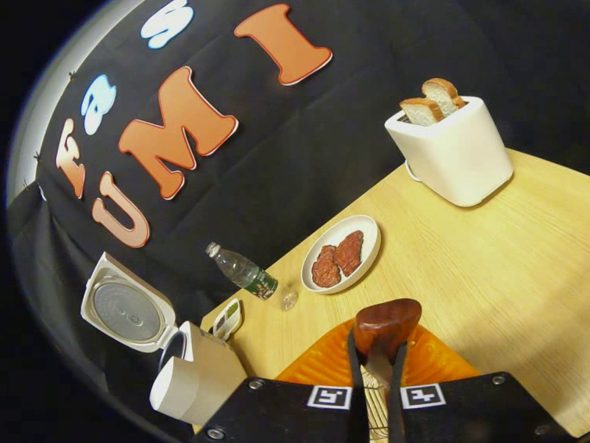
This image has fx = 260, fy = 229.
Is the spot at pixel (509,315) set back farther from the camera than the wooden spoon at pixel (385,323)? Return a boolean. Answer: true
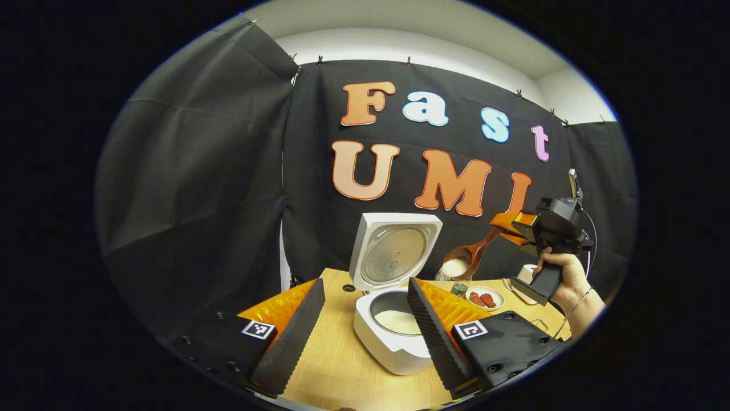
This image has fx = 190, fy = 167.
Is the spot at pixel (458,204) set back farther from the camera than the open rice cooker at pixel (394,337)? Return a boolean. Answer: true
